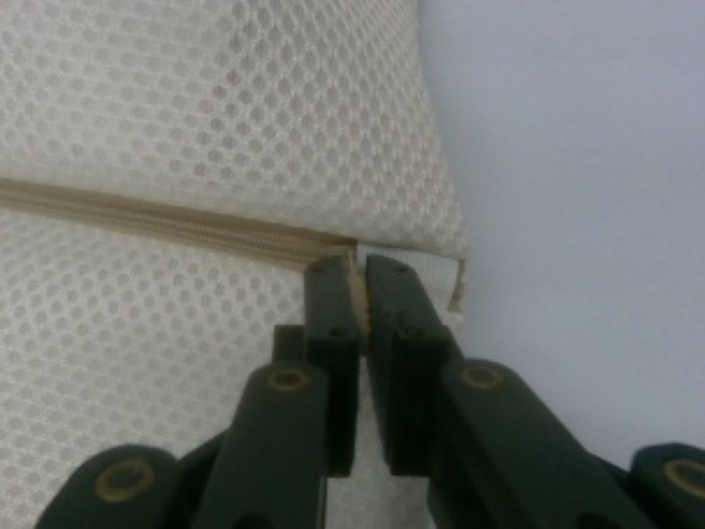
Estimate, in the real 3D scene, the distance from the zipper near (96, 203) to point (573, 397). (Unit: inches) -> 5.3 in
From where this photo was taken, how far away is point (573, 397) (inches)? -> 5.7 in
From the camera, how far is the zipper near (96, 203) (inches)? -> 4.4 in
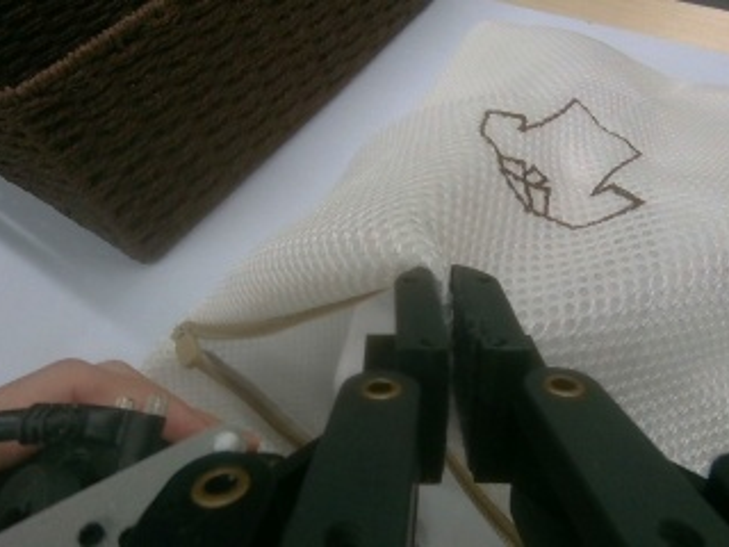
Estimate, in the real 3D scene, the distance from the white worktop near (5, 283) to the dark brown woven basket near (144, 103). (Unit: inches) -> 6.0 in
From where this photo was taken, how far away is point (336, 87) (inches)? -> 14.2 in
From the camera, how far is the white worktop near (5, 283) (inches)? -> 12.4 in
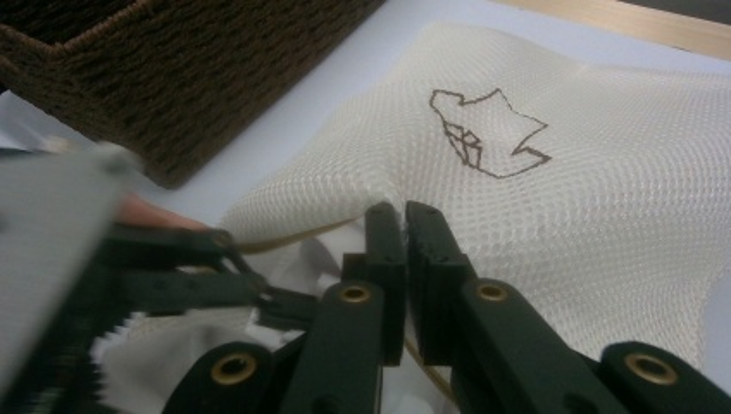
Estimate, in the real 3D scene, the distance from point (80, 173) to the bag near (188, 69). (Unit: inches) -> 7.9 in
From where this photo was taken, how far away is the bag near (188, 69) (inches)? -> 9.8 in
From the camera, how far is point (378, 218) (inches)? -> 3.8 in
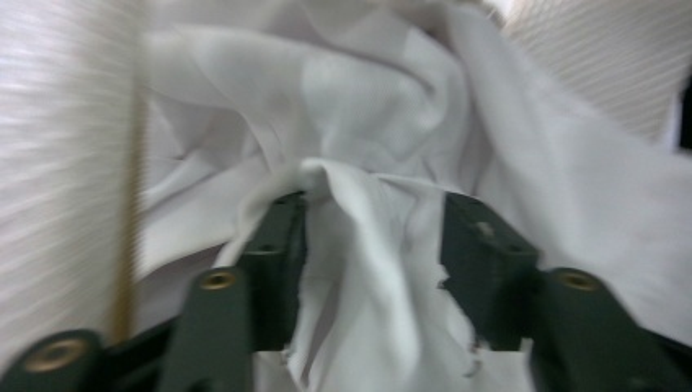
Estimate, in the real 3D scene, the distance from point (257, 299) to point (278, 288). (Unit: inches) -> 0.2 in
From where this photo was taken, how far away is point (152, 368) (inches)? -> 2.4 in
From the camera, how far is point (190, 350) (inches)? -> 2.1 in
